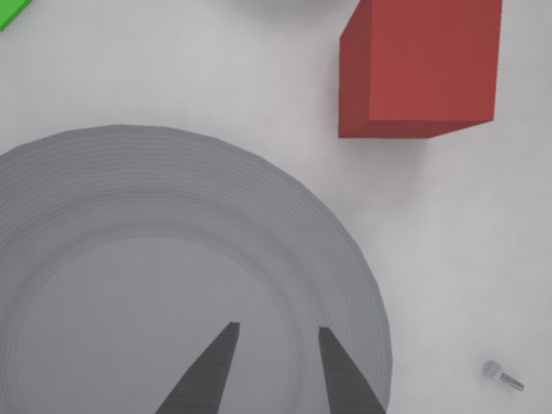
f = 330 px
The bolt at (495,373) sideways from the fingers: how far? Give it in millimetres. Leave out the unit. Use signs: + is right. 112
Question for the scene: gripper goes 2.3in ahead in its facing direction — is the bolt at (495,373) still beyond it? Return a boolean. False
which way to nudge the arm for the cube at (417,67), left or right right
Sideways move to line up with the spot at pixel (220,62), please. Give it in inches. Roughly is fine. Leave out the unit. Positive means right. -1
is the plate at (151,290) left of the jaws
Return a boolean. True
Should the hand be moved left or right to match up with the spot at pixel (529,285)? right
